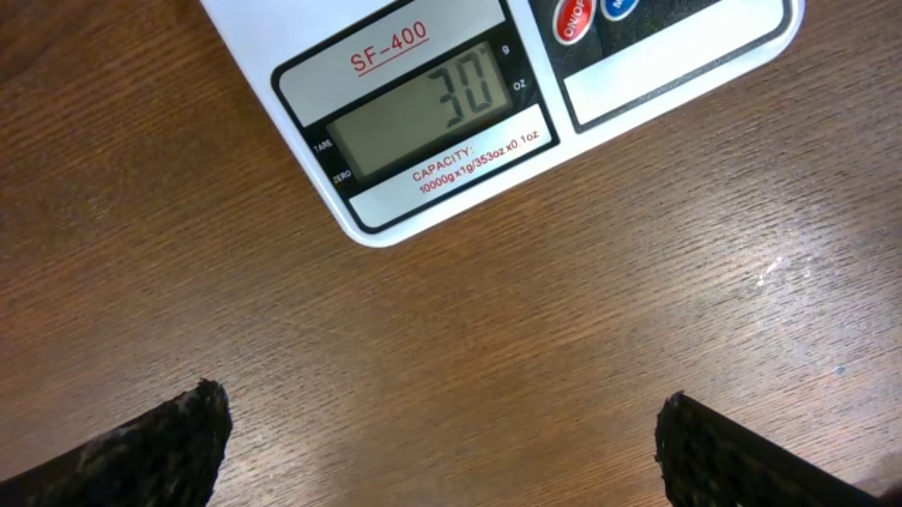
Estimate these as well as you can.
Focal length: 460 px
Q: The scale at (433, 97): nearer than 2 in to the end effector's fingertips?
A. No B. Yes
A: A
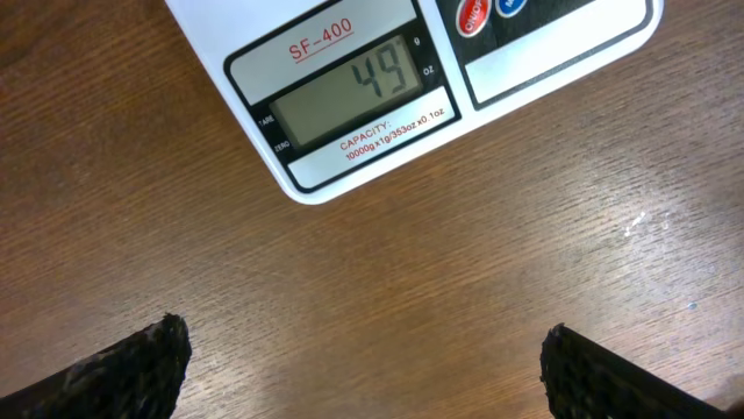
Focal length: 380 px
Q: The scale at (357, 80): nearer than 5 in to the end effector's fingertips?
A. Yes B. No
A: A
